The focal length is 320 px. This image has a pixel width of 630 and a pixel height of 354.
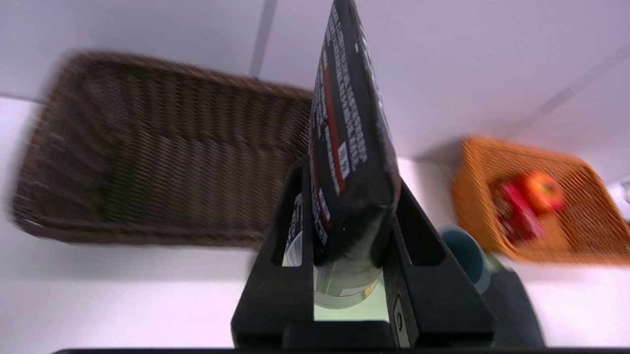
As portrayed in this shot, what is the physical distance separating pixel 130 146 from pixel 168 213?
3.88 inches

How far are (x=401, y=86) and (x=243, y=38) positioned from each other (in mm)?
200

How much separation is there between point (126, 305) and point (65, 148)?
0.539 ft

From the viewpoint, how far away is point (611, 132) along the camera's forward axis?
0.519m

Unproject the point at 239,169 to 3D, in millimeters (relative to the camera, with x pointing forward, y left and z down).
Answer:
(421, 95, -7)

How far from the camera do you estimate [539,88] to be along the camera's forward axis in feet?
1.374

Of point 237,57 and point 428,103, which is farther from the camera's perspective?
point 428,103

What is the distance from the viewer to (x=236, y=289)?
1.172ft

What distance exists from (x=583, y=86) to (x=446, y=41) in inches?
9.01

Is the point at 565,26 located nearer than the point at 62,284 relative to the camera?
No

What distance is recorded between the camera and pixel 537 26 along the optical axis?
33.4 cm

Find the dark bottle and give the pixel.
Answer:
(347, 147)

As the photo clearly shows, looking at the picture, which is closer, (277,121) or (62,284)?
(62,284)

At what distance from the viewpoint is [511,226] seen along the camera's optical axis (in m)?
0.498

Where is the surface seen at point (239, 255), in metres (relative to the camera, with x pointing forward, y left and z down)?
(0.375, 0.086, 0.096)

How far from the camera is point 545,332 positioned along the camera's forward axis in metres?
0.452

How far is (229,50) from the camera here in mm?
340

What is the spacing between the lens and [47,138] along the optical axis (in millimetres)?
266
